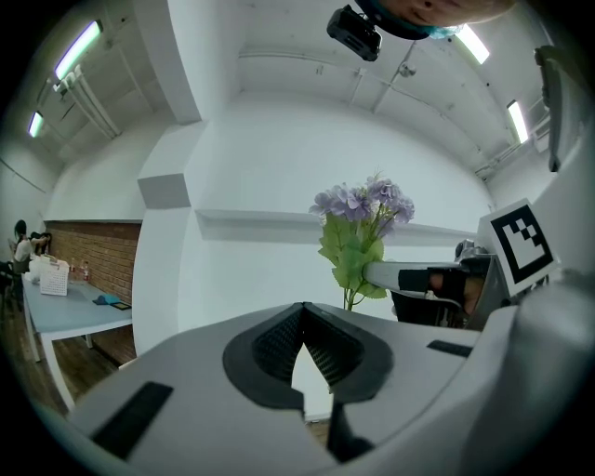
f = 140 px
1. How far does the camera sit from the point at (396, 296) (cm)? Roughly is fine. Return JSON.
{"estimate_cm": 13}
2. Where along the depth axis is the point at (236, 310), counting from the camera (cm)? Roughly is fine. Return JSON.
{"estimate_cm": 26}
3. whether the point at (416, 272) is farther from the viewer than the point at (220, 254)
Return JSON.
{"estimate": false}
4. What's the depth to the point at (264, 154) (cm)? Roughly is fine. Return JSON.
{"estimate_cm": 34}
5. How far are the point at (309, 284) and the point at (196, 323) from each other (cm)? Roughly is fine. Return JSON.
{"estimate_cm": 27}
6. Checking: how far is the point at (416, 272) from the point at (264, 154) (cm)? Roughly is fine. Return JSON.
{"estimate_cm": 40}
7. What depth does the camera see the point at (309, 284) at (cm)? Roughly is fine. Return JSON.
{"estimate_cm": 29}
